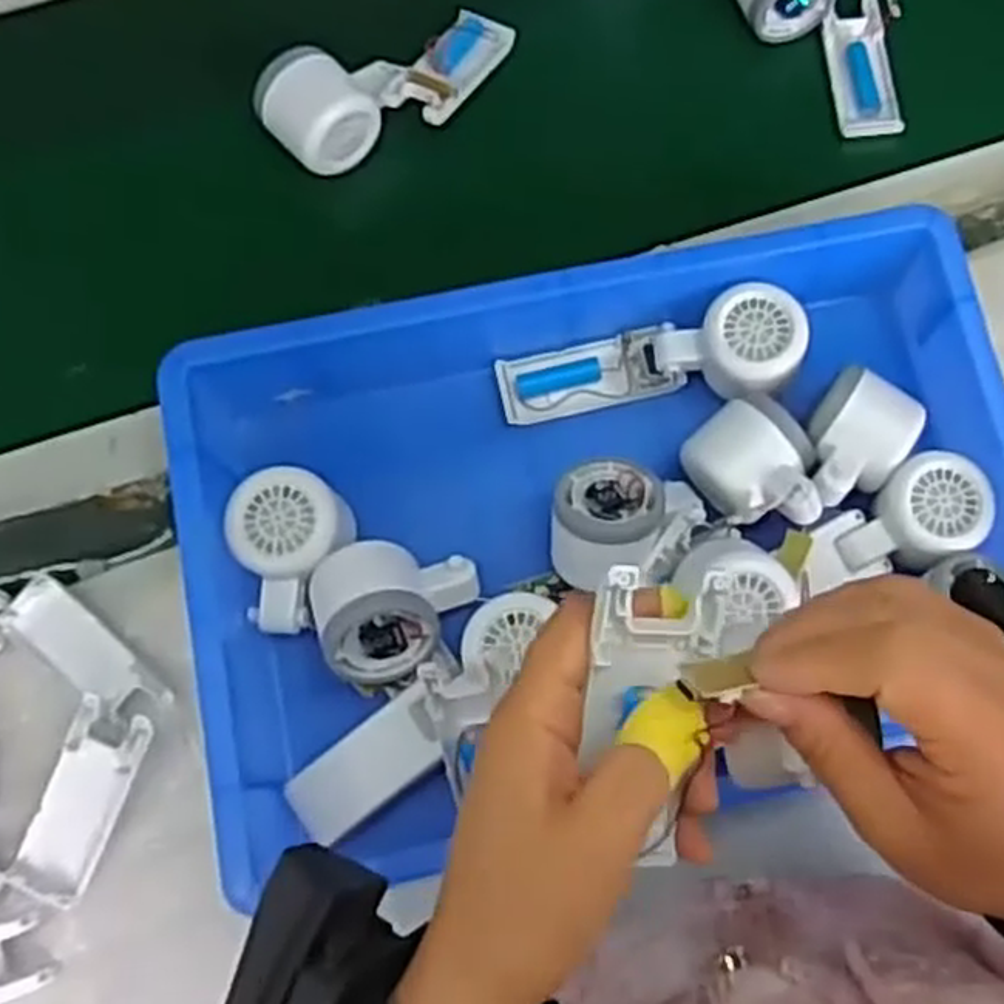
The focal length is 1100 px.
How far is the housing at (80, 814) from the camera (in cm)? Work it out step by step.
Edges: (138, 712), (54, 907)
Actual span ≈ 11.2 cm
Apparent span = √((138 − 54)² + (907 − 712)²) = 212 px
Distance = focal length × actual span / apparent span = 1100 × 11.2 / 212 = 58.1 cm
